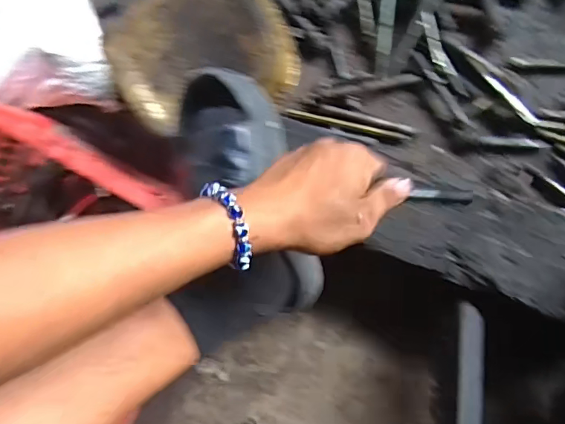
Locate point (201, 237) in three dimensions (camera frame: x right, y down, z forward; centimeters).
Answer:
(-4.3, 1.4, 26.1)

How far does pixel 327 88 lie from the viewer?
0.540 m

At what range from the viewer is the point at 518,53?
1.629ft

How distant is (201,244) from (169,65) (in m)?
0.329

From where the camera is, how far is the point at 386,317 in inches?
24.26

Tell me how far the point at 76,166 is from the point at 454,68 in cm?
41.7

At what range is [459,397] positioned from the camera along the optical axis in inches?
16.52

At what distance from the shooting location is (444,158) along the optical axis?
527 millimetres

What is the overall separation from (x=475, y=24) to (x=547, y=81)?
0.105 meters

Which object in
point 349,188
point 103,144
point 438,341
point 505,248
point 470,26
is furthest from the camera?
point 103,144

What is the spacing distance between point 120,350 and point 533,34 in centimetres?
52.8

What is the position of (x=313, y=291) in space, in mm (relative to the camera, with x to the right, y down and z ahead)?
(33, 82, 483)

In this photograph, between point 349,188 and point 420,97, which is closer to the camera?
point 349,188

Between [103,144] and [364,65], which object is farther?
[103,144]

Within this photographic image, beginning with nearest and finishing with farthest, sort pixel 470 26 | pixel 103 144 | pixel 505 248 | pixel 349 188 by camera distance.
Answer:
1. pixel 349 188
2. pixel 505 248
3. pixel 470 26
4. pixel 103 144

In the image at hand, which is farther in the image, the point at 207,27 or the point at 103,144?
the point at 103,144

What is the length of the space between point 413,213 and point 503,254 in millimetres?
90

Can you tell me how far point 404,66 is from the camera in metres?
0.524

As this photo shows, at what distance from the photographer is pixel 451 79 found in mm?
520

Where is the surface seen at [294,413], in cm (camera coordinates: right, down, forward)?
(1.6, 23.9, 56.1)

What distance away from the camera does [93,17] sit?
60.4 cm

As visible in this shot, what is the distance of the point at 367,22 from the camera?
0.530 m

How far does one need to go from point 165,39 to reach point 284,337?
363 millimetres
